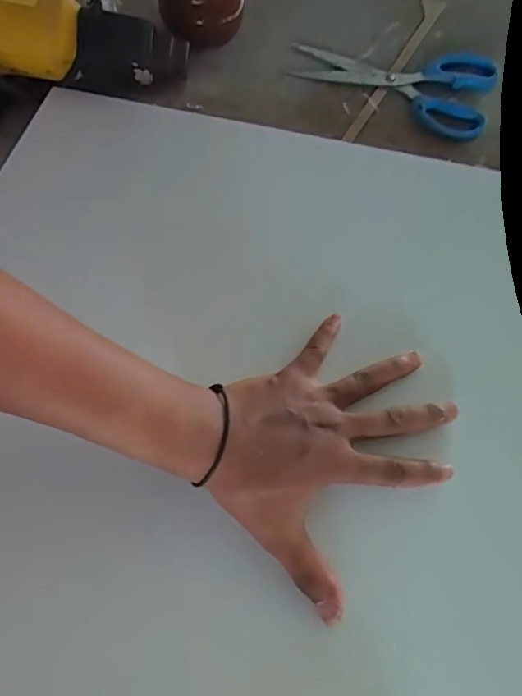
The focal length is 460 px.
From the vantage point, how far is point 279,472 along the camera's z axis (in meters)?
0.267

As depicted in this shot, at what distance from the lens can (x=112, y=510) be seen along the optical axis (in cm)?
30.1

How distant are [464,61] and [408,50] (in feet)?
0.184

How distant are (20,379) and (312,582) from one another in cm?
19.4

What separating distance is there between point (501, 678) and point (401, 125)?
437 millimetres

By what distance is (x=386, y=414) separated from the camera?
11.80 inches

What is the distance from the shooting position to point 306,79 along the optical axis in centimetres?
46.5

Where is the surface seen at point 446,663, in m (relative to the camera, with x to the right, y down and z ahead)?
(0.108, 0.185, 0.271)

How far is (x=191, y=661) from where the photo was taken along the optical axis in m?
0.270

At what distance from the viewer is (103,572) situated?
0.291 meters

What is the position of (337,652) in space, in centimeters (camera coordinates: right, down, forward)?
(4.6, 18.3, 27.8)

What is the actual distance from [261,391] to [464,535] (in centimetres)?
15.9

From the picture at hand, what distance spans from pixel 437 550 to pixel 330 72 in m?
0.439

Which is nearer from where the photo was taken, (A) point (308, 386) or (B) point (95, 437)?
(B) point (95, 437)

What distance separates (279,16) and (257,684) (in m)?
0.589

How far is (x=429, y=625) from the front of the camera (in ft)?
0.922

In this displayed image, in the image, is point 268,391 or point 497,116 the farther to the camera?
point 497,116

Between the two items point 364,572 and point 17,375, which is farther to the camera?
point 364,572

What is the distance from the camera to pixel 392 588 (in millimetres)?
291

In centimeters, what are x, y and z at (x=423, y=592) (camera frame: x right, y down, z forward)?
(10.1, 15.2, 28.8)

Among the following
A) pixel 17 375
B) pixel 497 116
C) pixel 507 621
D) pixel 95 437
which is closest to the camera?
pixel 17 375

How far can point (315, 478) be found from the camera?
0.273m

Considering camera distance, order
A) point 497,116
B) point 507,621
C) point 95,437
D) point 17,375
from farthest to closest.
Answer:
point 497,116
point 507,621
point 95,437
point 17,375
